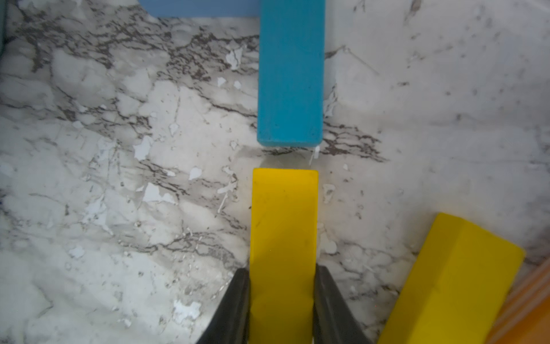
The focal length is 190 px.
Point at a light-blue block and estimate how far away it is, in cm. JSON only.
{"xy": [291, 19], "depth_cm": 8.6}
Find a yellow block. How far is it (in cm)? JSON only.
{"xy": [468, 263], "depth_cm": 8.4}
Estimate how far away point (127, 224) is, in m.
0.104
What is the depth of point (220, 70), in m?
0.102
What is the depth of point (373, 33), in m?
0.099
